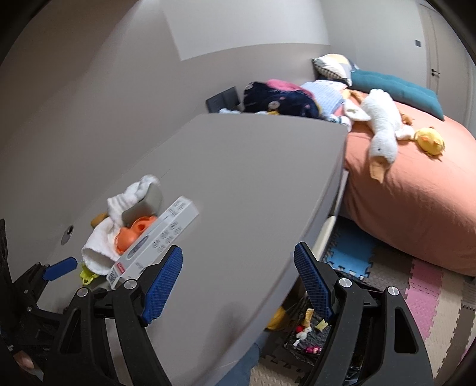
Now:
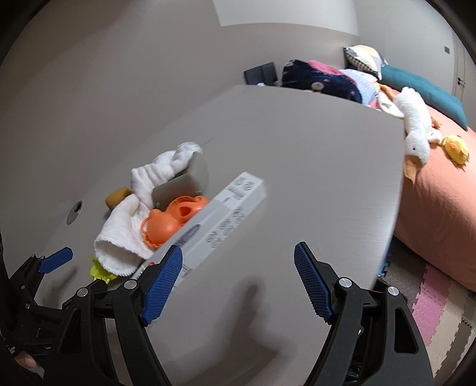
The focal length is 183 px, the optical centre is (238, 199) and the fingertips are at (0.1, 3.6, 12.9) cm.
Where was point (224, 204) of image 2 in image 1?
[164, 220]
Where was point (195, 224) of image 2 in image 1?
[145, 235]
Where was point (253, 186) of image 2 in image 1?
[184, 206]
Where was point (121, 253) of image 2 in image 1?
[99, 257]
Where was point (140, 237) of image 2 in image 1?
[114, 247]
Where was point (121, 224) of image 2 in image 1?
[99, 237]
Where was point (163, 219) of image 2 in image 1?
[128, 234]
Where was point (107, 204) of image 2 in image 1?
[92, 225]
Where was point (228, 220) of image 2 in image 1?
[167, 231]
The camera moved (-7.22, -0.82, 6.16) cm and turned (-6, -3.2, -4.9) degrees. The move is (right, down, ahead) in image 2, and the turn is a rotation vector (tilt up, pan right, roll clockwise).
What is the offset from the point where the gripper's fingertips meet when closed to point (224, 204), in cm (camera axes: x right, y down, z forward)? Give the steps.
Same point in image 1: (164, 220)
Lens distortion: too large to triangulate
Estimated depth ≈ 17.1 cm
Right of the camera = (x − centre x) × depth ÷ focal length = (224 − 238) × 17.1 ÷ 183 = -1.3 cm
Down from the camera = (y − centre y) × depth ÷ focal length = (204 − 199) × 17.1 ÷ 183 = 0.5 cm
Offset = (right, down, depth) − fingertips = (-1.3, 0.5, 17.1) − (0.1, 3.6, 12.9) = (-1.4, -3.1, 4.2) cm
Would closing now pinch that exact spot? no
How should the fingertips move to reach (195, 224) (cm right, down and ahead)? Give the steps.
Same point in image 1: (145, 235)
Lens distortion: too large to triangulate
Estimated depth ≈ 16.3 cm
Right of the camera = (x − centre x) × depth ÷ focal length = (195 − 238) × 16.3 ÷ 183 = -3.8 cm
Down from the camera = (y − centre y) × depth ÷ focal length = (224 − 199) × 16.3 ÷ 183 = 2.2 cm
Offset = (right, down, depth) − fingertips = (-3.8, 2.2, 16.3) − (0.1, 3.6, 12.9) = (-3.9, -1.4, 3.4) cm
Would closing now pinch that exact spot? no
